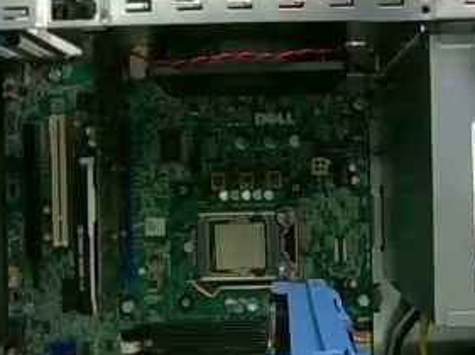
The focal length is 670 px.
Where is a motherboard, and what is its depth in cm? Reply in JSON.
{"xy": [161, 205], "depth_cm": 44.4}
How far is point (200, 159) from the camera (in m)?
0.443
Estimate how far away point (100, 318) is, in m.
0.443
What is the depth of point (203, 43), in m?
0.303
